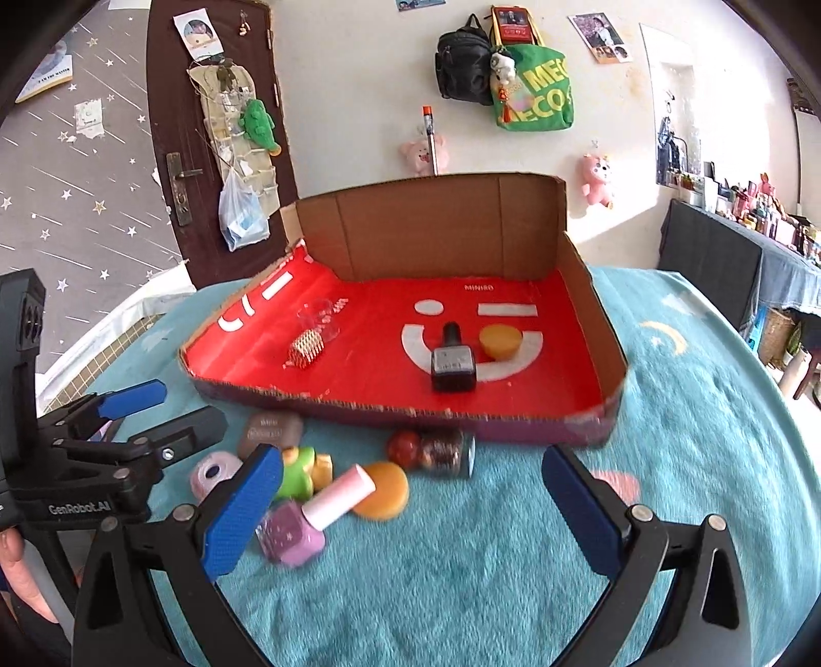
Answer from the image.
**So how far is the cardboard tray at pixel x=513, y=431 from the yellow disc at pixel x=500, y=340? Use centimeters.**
10.3 centimeters or so.

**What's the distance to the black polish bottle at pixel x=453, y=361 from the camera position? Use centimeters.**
The black polish bottle at pixel x=453, y=361 sits about 23.9 centimeters away.

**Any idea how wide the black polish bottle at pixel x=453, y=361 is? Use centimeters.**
Close to 3.3 centimeters.

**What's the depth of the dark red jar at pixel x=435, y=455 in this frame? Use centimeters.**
About 18.1 centimeters from the camera.

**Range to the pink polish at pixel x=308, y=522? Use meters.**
It's roughly 0.149 meters from the lens.

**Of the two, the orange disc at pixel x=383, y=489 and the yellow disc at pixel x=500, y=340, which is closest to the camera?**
The nearer one is the orange disc.

